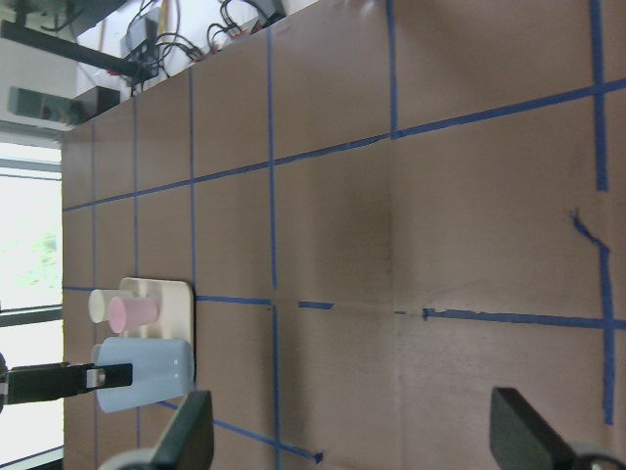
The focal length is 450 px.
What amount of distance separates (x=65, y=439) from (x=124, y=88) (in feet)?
3.433

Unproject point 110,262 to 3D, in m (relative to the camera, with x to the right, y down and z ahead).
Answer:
(-0.546, 0.080, 1.183)

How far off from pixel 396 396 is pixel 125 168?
0.866m

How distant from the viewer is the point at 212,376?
35.02 inches

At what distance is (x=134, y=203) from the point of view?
1095 mm

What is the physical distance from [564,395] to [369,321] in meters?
0.256

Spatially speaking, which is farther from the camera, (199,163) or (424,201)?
(199,163)

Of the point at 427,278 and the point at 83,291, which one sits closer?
the point at 427,278

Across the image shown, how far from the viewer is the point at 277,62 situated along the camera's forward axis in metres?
0.771

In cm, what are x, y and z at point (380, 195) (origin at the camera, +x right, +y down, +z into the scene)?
(8.7, -5.2, 63.3)

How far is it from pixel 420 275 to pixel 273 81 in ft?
1.382

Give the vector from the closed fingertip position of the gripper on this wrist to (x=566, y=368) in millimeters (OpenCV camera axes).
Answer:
(253, 85, 320)

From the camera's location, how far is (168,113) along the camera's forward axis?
0.999 metres

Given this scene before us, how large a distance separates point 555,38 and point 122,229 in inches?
39.84

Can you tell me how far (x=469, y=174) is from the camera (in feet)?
1.803

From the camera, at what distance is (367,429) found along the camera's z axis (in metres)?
0.648

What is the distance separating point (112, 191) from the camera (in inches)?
46.10

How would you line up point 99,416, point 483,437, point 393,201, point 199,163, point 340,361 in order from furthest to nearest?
point 99,416, point 199,163, point 340,361, point 393,201, point 483,437

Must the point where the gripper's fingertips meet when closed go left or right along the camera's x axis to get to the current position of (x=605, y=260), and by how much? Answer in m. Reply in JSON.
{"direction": "right", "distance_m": 0.280}

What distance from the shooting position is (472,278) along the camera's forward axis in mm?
547

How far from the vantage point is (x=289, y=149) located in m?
0.751

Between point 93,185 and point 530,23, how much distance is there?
114.4 centimetres

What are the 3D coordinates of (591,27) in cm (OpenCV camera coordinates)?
(28.1, -21.1, 46.4)

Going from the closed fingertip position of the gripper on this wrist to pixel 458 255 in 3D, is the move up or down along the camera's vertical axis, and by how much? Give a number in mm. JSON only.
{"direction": "up", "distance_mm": 32}

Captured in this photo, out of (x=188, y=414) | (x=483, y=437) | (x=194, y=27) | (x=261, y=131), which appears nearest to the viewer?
(x=188, y=414)

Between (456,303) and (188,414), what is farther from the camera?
(456,303)

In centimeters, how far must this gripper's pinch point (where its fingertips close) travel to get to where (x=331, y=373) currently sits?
55.6
